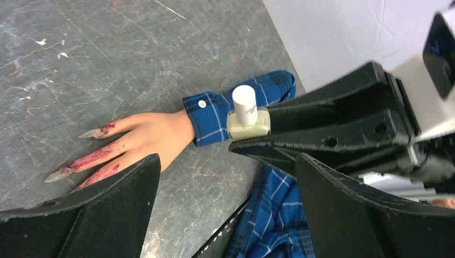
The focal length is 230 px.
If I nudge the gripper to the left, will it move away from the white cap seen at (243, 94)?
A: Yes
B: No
A
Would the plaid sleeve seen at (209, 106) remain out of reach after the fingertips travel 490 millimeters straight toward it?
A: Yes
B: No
B
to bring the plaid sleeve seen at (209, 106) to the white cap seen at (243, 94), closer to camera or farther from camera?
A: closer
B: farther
A
